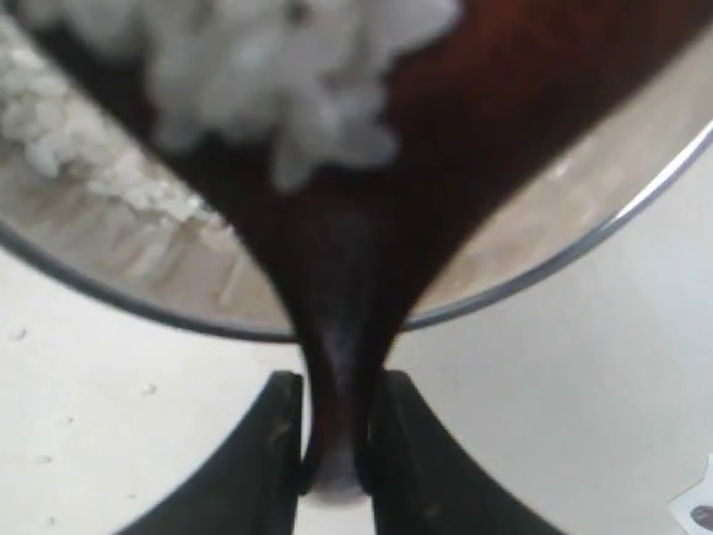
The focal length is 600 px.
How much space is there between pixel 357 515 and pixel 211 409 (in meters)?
0.105

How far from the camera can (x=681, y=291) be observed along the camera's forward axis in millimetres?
252

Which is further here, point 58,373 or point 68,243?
point 58,373

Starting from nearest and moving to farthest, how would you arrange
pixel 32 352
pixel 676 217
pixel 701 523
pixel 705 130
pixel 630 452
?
pixel 705 130
pixel 32 352
pixel 676 217
pixel 630 452
pixel 701 523

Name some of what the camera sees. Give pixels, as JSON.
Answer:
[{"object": "bowl", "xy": [639, 206]}, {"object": "dark wooden spoon", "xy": [347, 280]}]

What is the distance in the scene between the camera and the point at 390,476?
0.295 ft

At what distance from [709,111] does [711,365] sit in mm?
221

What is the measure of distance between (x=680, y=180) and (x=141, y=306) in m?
0.193

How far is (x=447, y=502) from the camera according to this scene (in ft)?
0.243

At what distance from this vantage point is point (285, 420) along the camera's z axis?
0.309 ft

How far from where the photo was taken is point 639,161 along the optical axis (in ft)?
0.375

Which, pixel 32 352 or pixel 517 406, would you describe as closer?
pixel 32 352

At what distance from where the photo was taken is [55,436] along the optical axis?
0.615 ft

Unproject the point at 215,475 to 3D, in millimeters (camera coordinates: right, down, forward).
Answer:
(-18, 27, 79)

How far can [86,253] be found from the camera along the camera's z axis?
0.088 metres

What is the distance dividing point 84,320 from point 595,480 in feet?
0.895

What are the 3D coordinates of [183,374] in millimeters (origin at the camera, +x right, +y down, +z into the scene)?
(-54, 34, 190)

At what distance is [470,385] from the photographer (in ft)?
0.794
